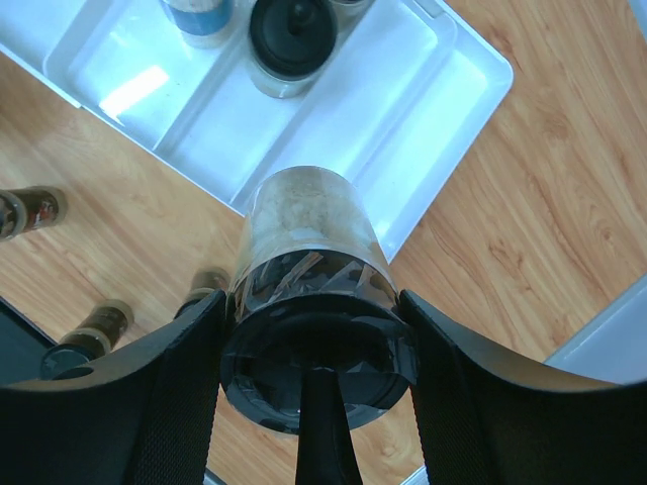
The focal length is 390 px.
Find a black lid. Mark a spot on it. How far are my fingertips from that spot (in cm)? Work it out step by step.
Where the fingertips would meet: pixel (316, 294), depth ≈ 14.9 cm
Black lid: pixel (293, 32), depth ≈ 26.5 cm
Forward = object depth - fingertip depth = 26.5 - 14.9 = 11.6 cm
Right of the fingertips ≈ -1.6 cm
Down from the fingertips ≈ -16.2 cm
Straight-line distance = √(forward² + right² + down²) = √(11.6² + (-1.6)² + (-16.2)²) = 20.0 cm
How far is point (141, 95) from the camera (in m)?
0.356
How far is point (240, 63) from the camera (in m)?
0.366
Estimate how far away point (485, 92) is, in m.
0.411
